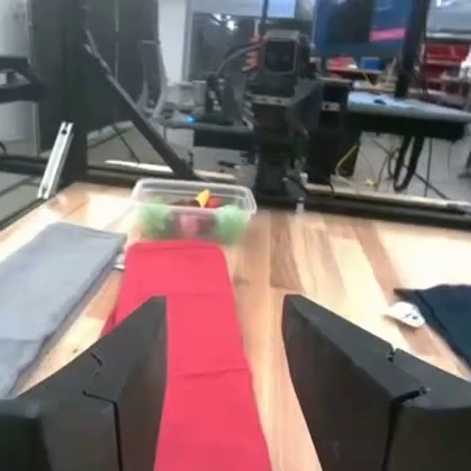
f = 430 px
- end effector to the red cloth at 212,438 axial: 0.119 metres
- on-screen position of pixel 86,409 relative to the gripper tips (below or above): below
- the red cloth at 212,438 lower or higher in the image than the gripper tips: lower
